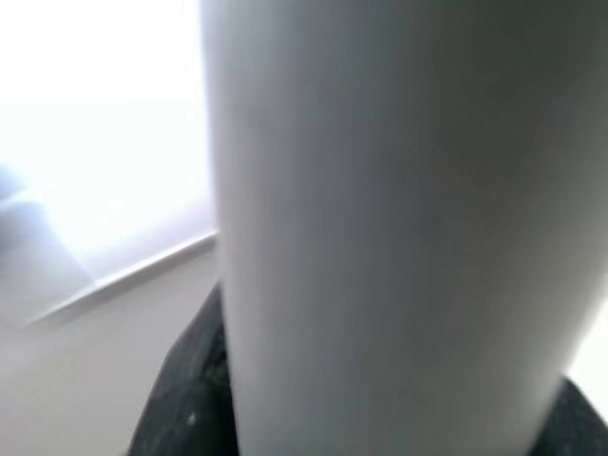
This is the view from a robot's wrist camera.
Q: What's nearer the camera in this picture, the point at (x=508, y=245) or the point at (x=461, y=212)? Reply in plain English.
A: It's the point at (x=461, y=212).
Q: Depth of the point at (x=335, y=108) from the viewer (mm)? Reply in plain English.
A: It's 90 mm away.
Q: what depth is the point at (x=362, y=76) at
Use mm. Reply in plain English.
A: Close to 78 mm.
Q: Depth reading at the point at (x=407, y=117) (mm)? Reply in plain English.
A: Maybe 78 mm.
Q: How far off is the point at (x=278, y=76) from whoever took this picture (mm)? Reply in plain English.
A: The depth is 85 mm.
